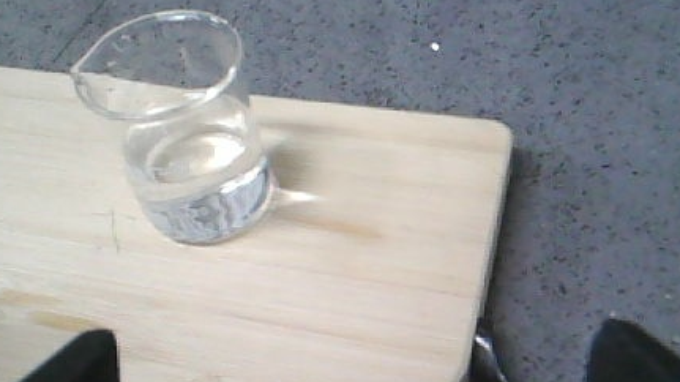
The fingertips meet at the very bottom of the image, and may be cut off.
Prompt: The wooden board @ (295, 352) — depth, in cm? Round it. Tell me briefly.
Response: Looks like 22 cm.

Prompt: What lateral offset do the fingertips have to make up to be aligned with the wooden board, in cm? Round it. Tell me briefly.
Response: My estimate is 2 cm left.

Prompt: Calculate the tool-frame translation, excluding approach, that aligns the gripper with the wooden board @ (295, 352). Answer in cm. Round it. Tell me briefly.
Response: You'd move 2 cm left and 6 cm down.

